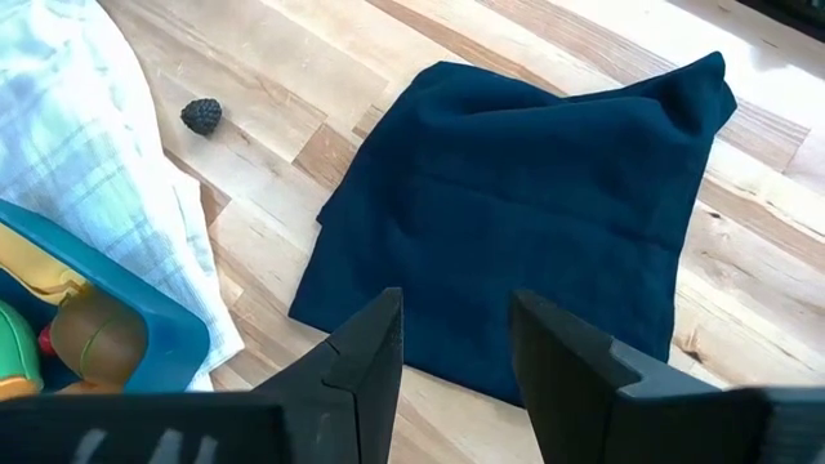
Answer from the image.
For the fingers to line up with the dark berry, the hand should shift 6.5 inches to the left.
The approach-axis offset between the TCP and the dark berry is 8.2 inches.
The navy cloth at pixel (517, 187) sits 6.6 inches from the gripper's fingertips.
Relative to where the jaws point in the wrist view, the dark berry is 1.2 inches up.
